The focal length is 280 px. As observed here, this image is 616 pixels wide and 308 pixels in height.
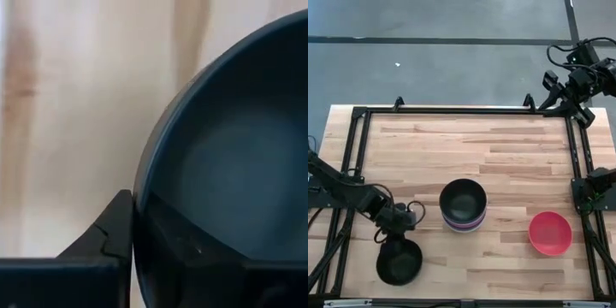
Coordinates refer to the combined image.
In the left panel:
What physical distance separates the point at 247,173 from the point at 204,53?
0.088 metres

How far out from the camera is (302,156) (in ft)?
0.506

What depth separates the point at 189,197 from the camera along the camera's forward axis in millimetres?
133

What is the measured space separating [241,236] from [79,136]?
9.9cm

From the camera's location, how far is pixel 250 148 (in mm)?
145

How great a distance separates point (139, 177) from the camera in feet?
0.320

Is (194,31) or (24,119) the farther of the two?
(194,31)

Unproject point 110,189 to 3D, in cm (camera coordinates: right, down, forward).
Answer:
(-2.6, 2.1, 16.0)

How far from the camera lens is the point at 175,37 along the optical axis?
6.90 inches

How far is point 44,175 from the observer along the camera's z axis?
139 millimetres

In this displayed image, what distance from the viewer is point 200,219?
13.7 centimetres

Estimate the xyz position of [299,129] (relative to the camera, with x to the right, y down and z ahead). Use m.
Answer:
(0.072, -0.012, 0.151)

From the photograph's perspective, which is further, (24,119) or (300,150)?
(300,150)

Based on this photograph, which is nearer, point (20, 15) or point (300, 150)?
point (20, 15)

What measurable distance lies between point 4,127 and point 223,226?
118mm

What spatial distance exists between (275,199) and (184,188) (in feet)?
0.177

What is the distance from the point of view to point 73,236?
0.495ft
